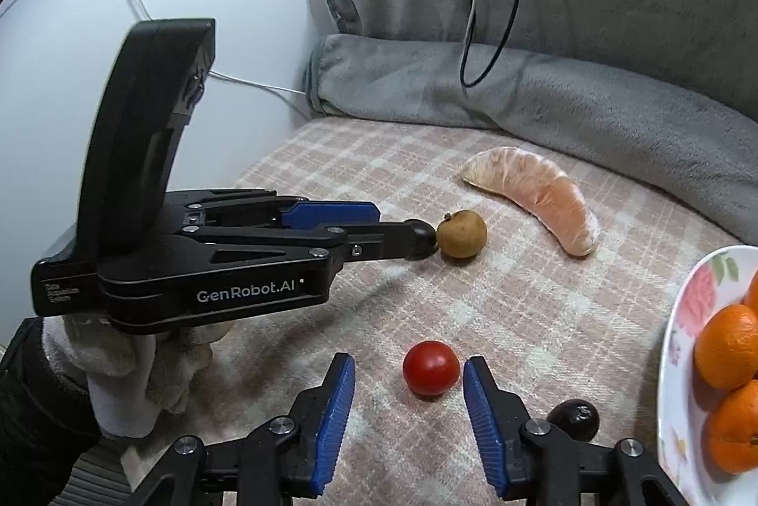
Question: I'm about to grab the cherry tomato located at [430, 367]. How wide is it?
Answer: 1.0 inches

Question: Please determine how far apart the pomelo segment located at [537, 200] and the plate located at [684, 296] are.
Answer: 4.3 inches

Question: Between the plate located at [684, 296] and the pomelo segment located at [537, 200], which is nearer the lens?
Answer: the plate

